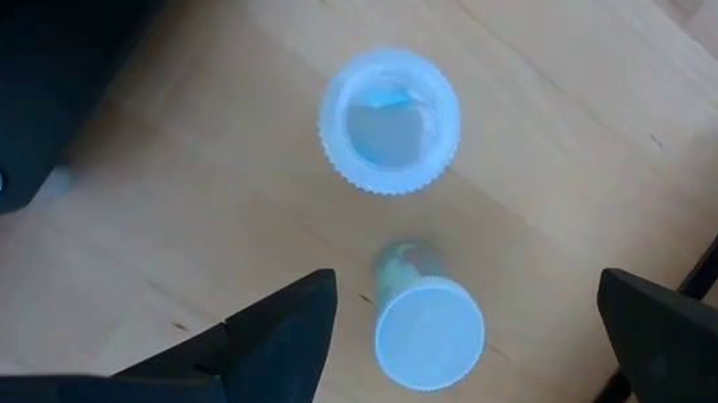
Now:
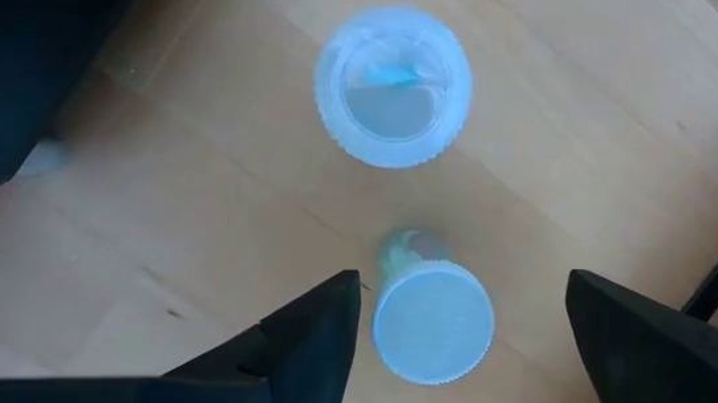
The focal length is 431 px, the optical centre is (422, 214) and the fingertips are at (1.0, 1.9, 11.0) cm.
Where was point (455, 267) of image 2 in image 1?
[449, 282]
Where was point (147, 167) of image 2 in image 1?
[154, 189]
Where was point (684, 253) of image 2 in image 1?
[661, 261]
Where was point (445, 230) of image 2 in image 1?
[437, 243]
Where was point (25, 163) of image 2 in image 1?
[41, 190]
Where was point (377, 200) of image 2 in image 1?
[374, 218]
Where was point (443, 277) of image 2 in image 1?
[438, 293]
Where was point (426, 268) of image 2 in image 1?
[423, 285]
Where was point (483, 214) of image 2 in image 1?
[474, 228]
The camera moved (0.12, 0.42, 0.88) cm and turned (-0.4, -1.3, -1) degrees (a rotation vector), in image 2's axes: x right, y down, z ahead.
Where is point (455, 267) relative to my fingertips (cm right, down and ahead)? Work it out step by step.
Match in image 1: (449, 282)
Lens distortion: small
Corrected for the turn = (449, 282) rotated by (0.4, 1.3, 1) degrees = (458, 280)
Parallax in y = 280 - 267 = 13 px
Pixels from centre = 280 - 214 = 66 px
Depth = (focal length · move down - pixels from centre · move ahead) / parallax = (431 · 0.42 - 66 · 0.88) / 13 = (181.02 - 58.08) / 13 = 122.94 / 13 = 9.5 cm
Right of the camera = (x - centre x) · depth / focal length = (455 - 422) · 9.5 / 431 = 0.7 cm
Down from the camera = (y - centre y) · depth / focal length = (267 - 214) · 9.5 / 431 = 1.2 cm
Offset = (right, down, depth) - fingertips = (0.7, 1.2, 9.5) - (1.0, 1.9, 11.0) = (-0.3, -0.7, -1.5) cm
If I closed now, would that point be between the fingertips? maybe
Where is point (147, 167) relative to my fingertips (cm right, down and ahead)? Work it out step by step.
Match in image 1: (154, 189)
Lens distortion: small
Corrected for the turn = (154, 189) rotated by (0.4, 1.3, 1) degrees = (168, 182)
Parallax in x = 168 - 147 = 21 px
Pixels from centre = 168 - 422 = -254 px
Depth = (focal length · move right - pixels from centre · move ahead) / parallax = (431 · 0.12 - (-254) · 0.88) / 21 = (51.72 - (-223.52)) / 21 = 275.24 / 21 = 13.1 cm
Right of the camera = (x - centre x) · depth / focal length = (147 - 422) · 13.1 / 431 = -8.4 cm
Down from the camera = (y - centre y) · depth / focal length = (167 - 214) · 13.1 / 431 = -1.4 cm
Offset = (right, down, depth) - fingertips = (-8.4, -1.4, 13.1) - (1.0, 1.9, 11.0) = (-9.4, -3.3, 2.1) cm
If I closed now, would that point be between the fingertips? no
